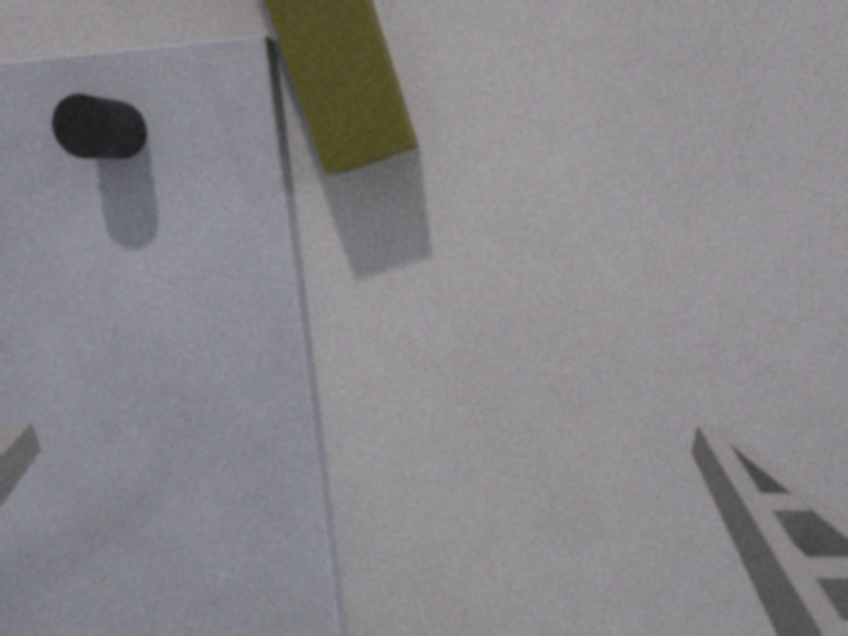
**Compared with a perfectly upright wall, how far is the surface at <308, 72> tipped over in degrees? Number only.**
90

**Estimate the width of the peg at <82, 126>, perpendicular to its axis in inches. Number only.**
0.5

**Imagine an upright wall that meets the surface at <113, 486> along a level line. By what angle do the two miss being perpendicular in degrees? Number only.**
0

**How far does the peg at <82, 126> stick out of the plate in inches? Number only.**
0.6

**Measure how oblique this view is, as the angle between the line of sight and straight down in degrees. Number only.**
13

